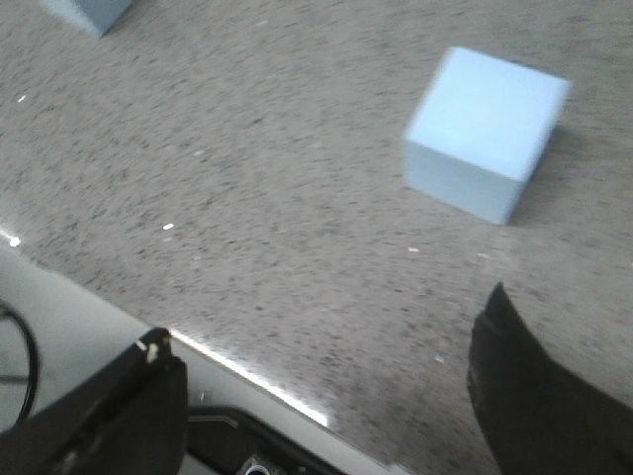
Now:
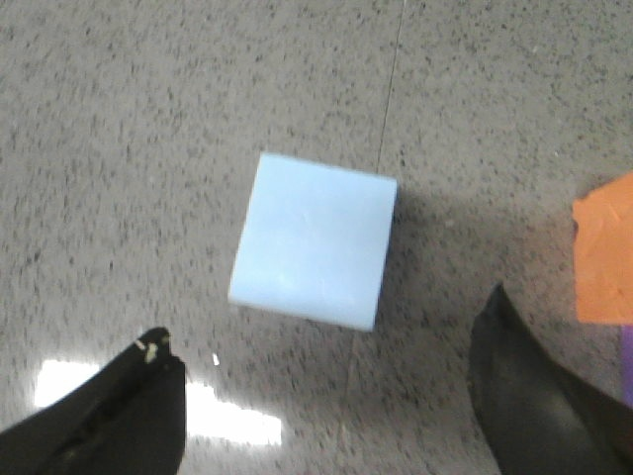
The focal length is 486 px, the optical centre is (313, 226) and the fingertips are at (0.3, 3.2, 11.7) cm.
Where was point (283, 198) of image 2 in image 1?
[467, 80]
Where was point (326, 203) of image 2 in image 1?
[502, 89]
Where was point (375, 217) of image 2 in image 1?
[541, 103]
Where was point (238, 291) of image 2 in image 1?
[416, 136]
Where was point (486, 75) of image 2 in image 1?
out of view
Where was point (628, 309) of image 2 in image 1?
out of view
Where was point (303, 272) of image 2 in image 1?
[470, 132]
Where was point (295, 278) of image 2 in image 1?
[463, 135]
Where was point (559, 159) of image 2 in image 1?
out of view
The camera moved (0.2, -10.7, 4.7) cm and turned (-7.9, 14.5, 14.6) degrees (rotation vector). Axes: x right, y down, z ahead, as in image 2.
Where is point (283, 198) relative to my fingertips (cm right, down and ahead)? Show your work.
Match in image 1: (467, 80)
Lens distortion: small
Without the rotation = (467, 80) rotated by (7.9, -14.5, -14.6) degrees = (295, -9)
Shift in y = -9 - 198 = -207 px
Pixels from centre = -9 - 226 = -235 px
Depth = (focal length * move down - pixels from centre * move ahead) / shift = (486 * (-10.7) - (-235) * 4.7) / (-207) = (-5200.2 - (-1104.5)) / (-207) = -4095.7 / (-207) = 19.8 cm
Right of the camera = (x - centre x) * depth / focal length = (283 - 313) * 19.8 / 486 = -1.2 cm
Down from the camera = (y - centre y) * depth / focal length = (198 - 226) * 19.8 / 486 = -1.1 cm
From the fingertips = (right, down, depth) - fingertips = (-1.2, -1.1, 19.8) - (0.3, 3.2, 11.7) = (-1.5, -4.3, 8.1) cm
Would the fingertips close on that exact spot? no
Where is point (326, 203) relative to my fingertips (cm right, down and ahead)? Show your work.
Match in image 1: (502, 89)
Lens distortion: small
Without the rotation = (502, 89) rotated by (7.9, -14.5, -14.6) degrees = (330, -5)
Shift in y = -5 - 203 = -208 px
Pixels from centre = -5 - 226 = -231 px
Depth = (focal length * move down - pixels from centre * move ahead) / shift = (486 * (-10.7) - (-231) * 4.7) / (-208) = (-5200.2 - (-1085.7)) / (-208) = -4114.5 / (-208) = 19.8 cm
Right of the camera = (x - centre x) * depth / focal length = (326 - 313) * 19.8 / 486 = 0.5 cm
Down from the camera = (y - centre y) * depth / focal length = (203 - 226) * 19.8 / 486 = -0.9 cm
From the fingertips = (right, down, depth) - fingertips = (0.5, -0.9, 19.8) - (0.3, 3.2, 11.7) = (0.2, -4.1, 8.1) cm
Would the fingertips close on that exact spot? no
